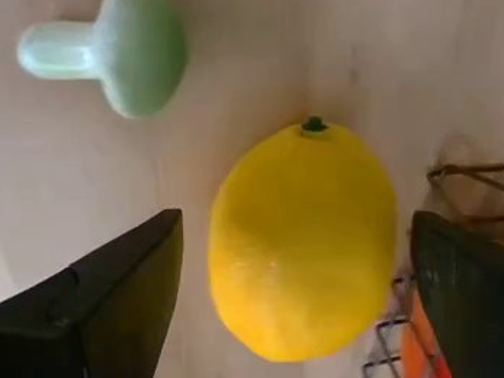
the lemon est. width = 0.049 m
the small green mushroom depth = 0.101 m
